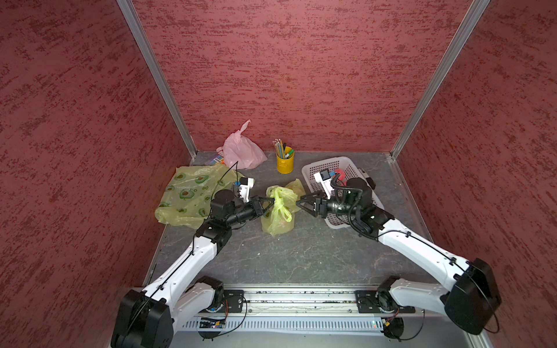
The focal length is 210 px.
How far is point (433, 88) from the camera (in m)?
0.943
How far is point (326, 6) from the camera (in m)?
0.717
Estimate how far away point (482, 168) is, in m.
0.718
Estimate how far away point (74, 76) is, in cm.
55.8
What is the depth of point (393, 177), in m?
1.135
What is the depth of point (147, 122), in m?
0.854
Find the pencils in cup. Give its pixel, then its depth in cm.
(280, 147), 104.0 cm
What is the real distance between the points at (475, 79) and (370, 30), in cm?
41.2
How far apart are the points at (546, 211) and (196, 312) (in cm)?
96.1
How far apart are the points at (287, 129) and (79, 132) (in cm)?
81.3
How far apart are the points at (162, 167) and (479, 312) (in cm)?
113.2
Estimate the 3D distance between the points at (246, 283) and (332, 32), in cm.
99.4
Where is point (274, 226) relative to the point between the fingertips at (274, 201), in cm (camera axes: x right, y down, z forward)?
-0.2, 9.8, 1.9
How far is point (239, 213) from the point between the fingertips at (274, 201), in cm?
14.5
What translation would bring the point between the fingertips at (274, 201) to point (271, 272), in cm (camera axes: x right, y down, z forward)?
-1.7, 28.9, 6.8
